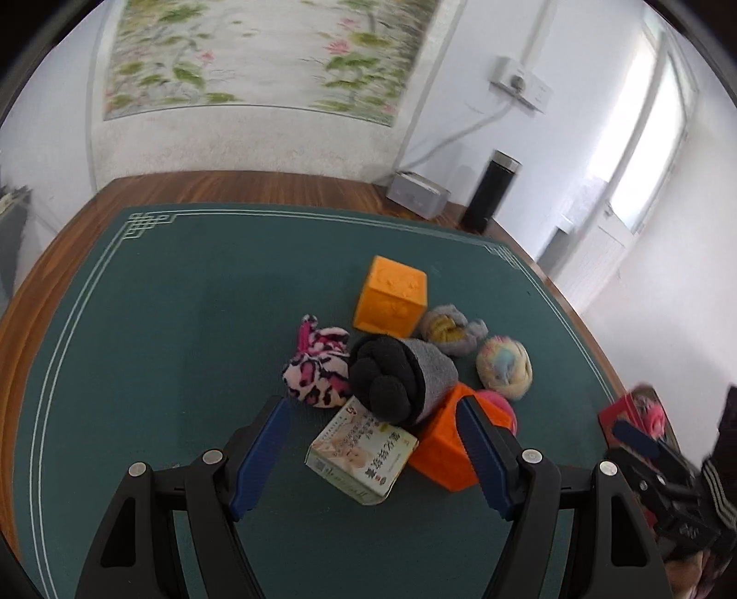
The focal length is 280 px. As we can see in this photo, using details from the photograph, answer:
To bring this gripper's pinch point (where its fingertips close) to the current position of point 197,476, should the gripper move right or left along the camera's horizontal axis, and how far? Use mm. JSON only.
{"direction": "left", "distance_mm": 49}

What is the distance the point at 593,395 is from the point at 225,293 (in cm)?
50.5

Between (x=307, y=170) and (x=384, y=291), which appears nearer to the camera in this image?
(x=384, y=291)

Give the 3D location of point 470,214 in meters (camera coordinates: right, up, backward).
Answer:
(0.221, 0.247, -0.580)

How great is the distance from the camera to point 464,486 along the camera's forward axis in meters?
0.177

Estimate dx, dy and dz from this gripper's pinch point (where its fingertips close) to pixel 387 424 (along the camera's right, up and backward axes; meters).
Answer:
(0.009, -0.026, -0.035)

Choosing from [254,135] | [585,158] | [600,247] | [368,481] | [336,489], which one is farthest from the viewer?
[600,247]

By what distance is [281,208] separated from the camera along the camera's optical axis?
1.309ft

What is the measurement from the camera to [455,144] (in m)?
0.571

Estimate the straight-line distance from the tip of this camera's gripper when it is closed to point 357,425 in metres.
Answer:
0.040

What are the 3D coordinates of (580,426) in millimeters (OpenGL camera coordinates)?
(263, -130, -271)

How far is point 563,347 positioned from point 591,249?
32.41 inches

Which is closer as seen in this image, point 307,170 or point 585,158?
point 307,170

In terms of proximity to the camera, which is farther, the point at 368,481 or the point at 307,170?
the point at 307,170

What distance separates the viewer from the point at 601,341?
1321 mm

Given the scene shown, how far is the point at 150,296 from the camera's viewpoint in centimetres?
22.0

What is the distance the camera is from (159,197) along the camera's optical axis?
34.6cm

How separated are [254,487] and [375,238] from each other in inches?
15.15

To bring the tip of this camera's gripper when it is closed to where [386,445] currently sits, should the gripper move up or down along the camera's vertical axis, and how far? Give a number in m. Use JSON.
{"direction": "down", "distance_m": 0.036}

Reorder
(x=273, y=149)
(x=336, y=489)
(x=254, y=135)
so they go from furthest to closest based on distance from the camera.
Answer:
(x=273, y=149) > (x=254, y=135) > (x=336, y=489)

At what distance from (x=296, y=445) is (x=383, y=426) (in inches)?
2.64

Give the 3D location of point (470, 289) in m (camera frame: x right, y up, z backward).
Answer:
(0.142, 0.051, -0.392)

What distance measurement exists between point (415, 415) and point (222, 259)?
266 millimetres

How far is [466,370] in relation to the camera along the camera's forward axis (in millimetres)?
280

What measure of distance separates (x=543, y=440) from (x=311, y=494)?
0.780ft

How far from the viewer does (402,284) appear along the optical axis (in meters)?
0.255

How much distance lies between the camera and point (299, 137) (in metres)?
0.477
